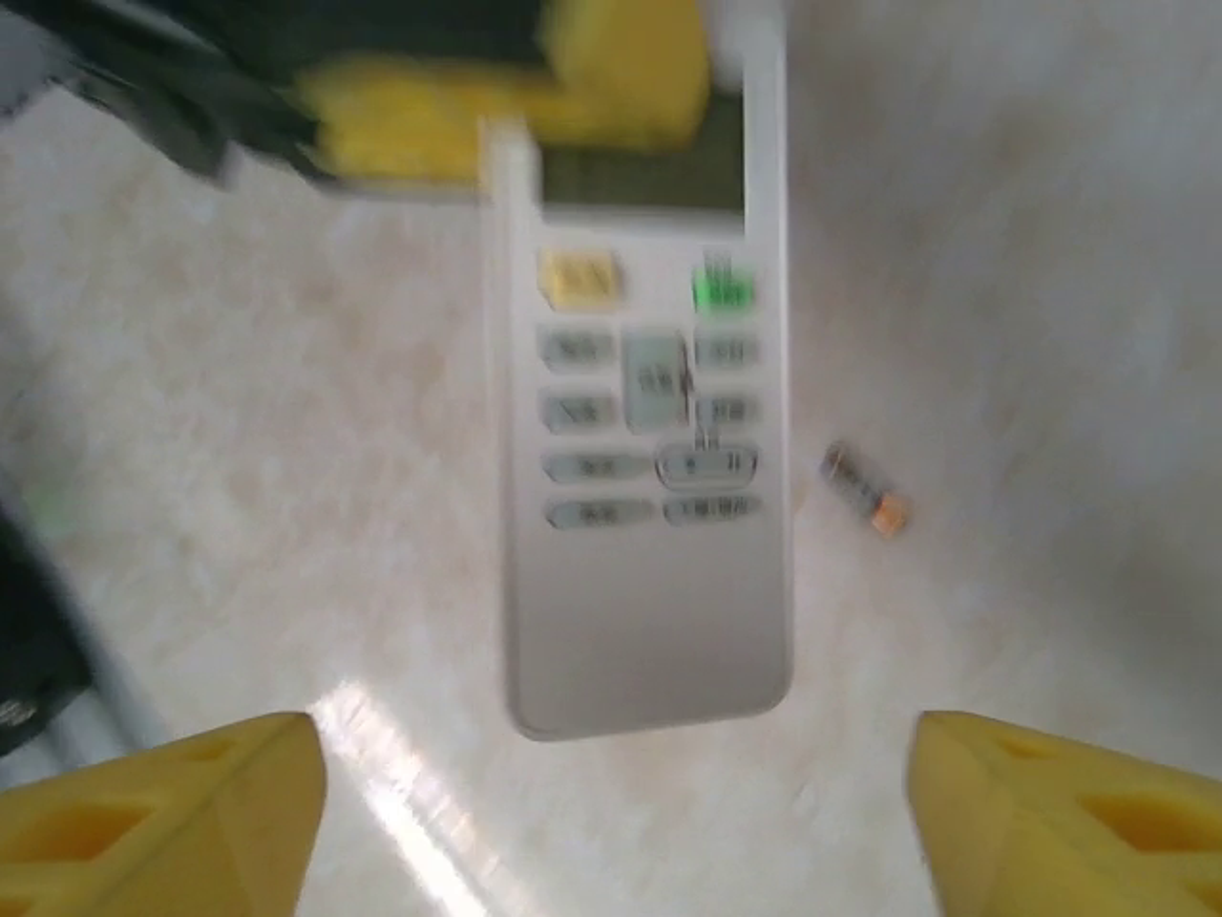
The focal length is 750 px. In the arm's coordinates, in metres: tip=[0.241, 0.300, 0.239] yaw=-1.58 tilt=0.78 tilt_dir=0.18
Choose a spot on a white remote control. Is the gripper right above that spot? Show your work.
White remote control: at (638, 277)
Going straight down, the gripper lands at: (654, 738)
Offset right in the image ≈ 0.002 m
Offset up in the image ≈ 0.075 m
Image right, in the arm's axes = (cos(yaw), sin(yaw)) = (cos(-1.58), sin(-1.58)) = (-0.009, -1.000)
Image up, in the arm's axes = (-sin(yaw), cos(yaw)) = (1.000, -0.009)
Move = offset right × image right + offset up × image up = 0.002 × (-0.009, -1.000) + 0.075 × (1.000, -0.009) = (0.075, -0.003) m
Goal = tip + move = (0.241, 0.300) + (0.075, -0.003) = (0.316, 0.297) m
Distance to move = √(0.075² + (-0.003)²) = 0.075 m
Lined up (within 0.02 m)? 0.075 ≥ 0.02, so no
